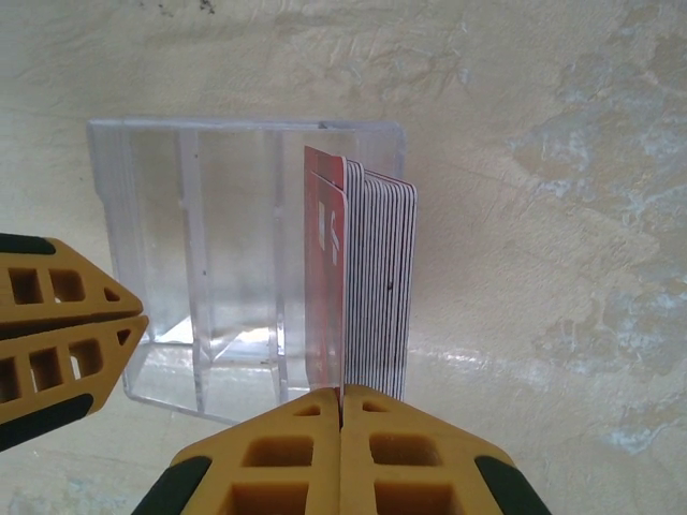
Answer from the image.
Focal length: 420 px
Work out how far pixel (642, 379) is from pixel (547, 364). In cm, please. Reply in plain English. The straight-line distance between pixel (642, 379) and pixel (547, 364) is 4.0 cm.
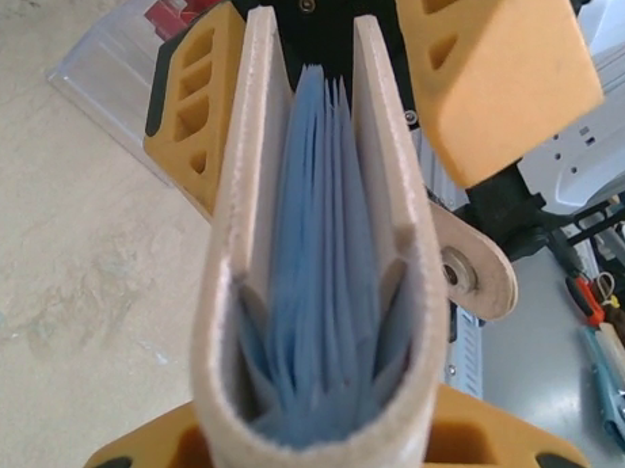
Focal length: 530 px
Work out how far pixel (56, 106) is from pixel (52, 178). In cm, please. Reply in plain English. The straight-line distance between pixel (56, 106) and pixel (52, 178) is 5.5 cm.
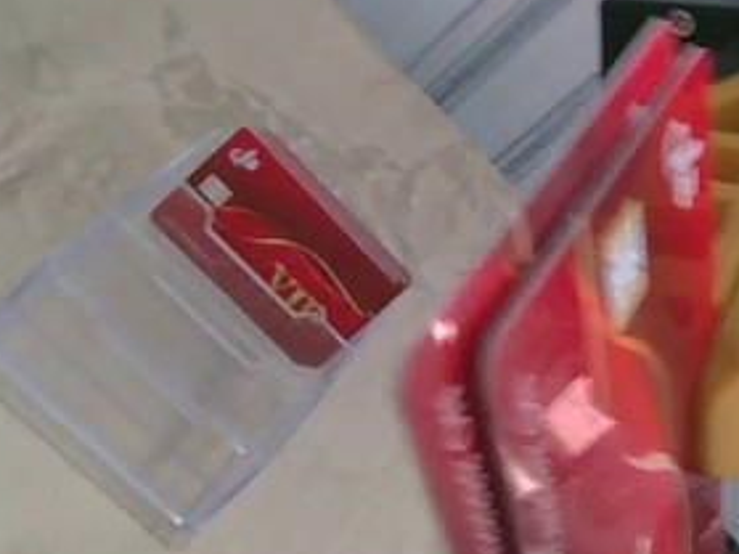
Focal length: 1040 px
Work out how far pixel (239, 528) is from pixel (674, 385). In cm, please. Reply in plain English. The straight-line distance between pixel (239, 528) and pixel (674, 385) is 32.2 cm.
